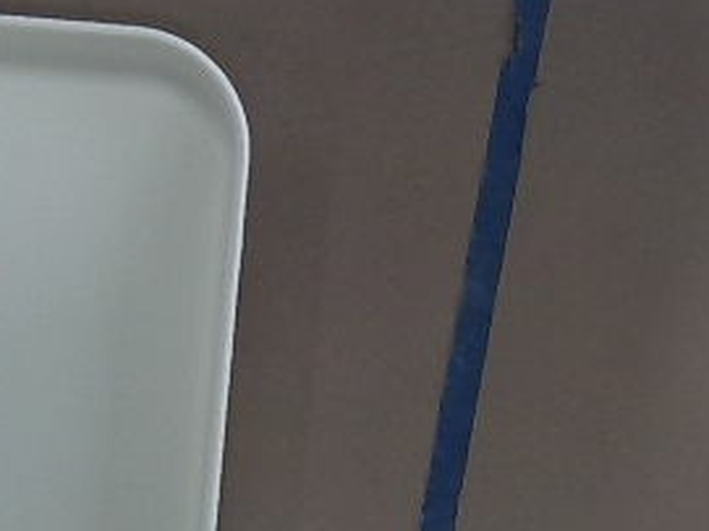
- What is the distance between the camera and the spot at pixel (244, 417) (m)?
- 0.343 meters
- how far away is the spot at pixel (655, 244) from the spot at pixel (179, 126)
[m]
- 0.139 meters
- Find the distance between the spot at pixel (655, 244) and the camera. [m]
- 0.345 meters
- In this picture, how far from the camera is the spot at pixel (236, 45) (m)?
- 0.345 meters
- Tell me the distance from the viewpoint to the spot at pixel (179, 126). [m]
- 0.343 meters
- Report the point-to-point distance between the spot at pixel (605, 24) and the spot at pixel (276, 519). [m]
- 0.169 meters
